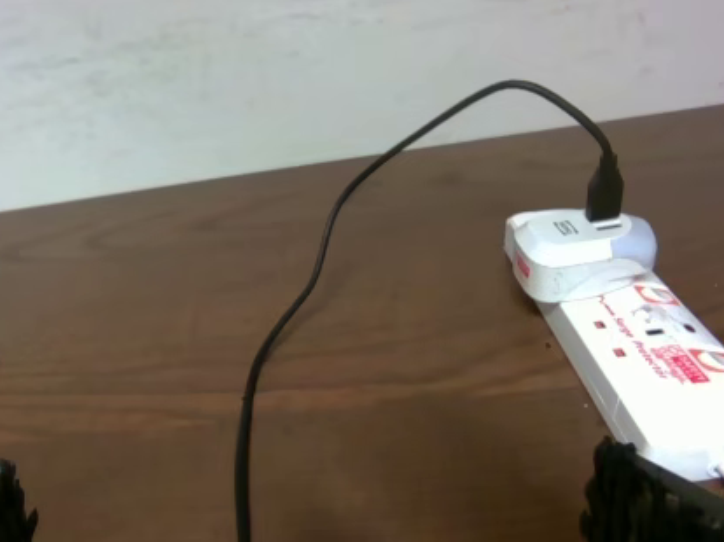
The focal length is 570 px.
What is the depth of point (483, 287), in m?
0.38
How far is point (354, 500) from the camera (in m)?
0.26
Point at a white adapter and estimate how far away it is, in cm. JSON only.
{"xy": [576, 257], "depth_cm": 30.1}
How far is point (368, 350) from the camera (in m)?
0.35
